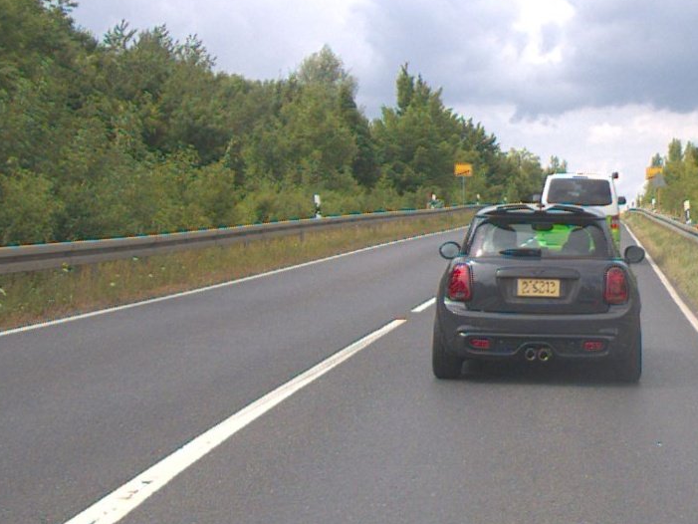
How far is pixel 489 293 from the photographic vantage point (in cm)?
1268

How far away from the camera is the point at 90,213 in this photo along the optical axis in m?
27.3

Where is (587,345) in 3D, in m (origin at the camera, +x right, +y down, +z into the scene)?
(1.87, 0.63, 12.53)

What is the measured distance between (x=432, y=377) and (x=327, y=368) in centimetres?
108

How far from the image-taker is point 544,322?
1260 cm

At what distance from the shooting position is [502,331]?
1264 centimetres

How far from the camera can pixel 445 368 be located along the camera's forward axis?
1301cm

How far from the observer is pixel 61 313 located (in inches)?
782

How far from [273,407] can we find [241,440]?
57.9 inches

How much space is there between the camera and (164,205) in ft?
116

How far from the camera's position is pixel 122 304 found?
71.8ft

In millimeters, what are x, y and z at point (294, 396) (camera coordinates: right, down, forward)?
(-398, 951, 12152)

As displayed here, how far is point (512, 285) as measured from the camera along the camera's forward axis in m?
12.7

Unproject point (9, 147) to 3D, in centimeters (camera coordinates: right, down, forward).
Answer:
(-551, -180, 2717)
